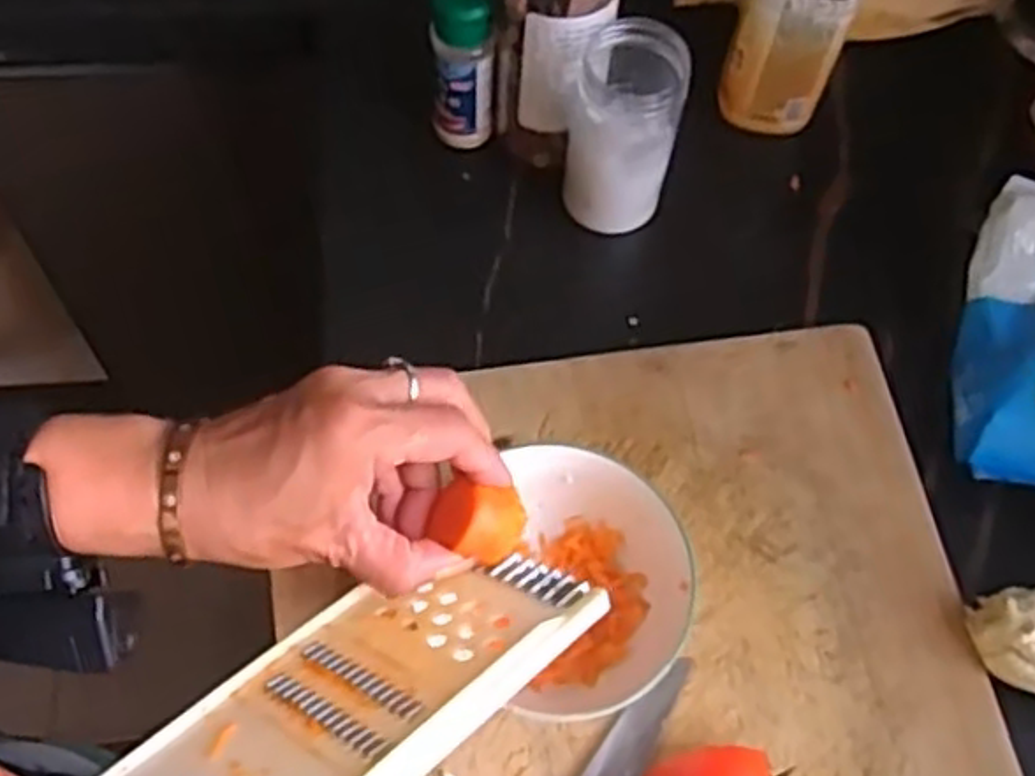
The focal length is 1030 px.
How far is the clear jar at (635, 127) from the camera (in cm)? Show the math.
Opposite edges: (648, 18), (591, 232)
Actual size: about 12.5 cm
Size in the image = sqrt((648 - 591)^2 + (232 - 18)^2) = 221 px
Depth = focal length * actual size / size in the image = 1030 * 12.5 / 221 = 58.3 cm
